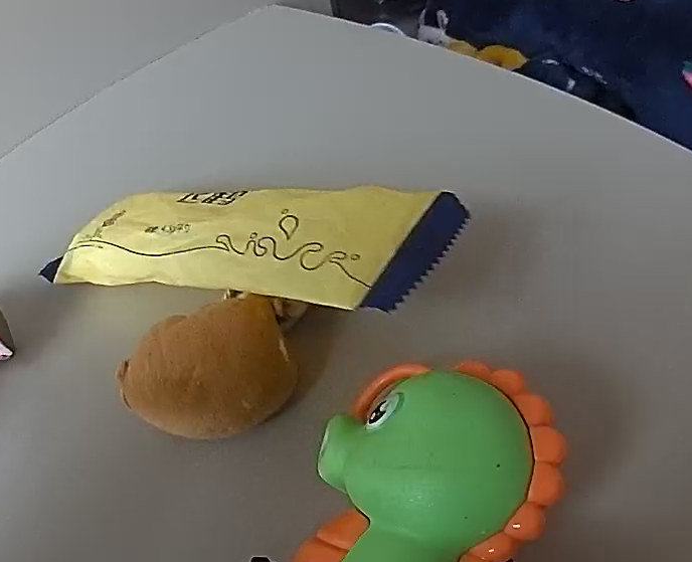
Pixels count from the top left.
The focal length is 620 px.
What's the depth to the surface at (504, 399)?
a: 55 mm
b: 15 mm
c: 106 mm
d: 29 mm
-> c
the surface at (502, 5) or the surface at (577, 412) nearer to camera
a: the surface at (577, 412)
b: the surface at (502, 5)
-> a
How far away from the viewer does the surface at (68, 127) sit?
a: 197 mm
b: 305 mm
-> b
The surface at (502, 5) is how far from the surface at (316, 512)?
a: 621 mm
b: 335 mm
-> b
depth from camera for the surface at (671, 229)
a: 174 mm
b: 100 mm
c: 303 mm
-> a
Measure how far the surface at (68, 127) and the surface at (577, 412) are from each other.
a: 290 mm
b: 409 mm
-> a
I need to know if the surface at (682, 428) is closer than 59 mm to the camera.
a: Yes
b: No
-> b
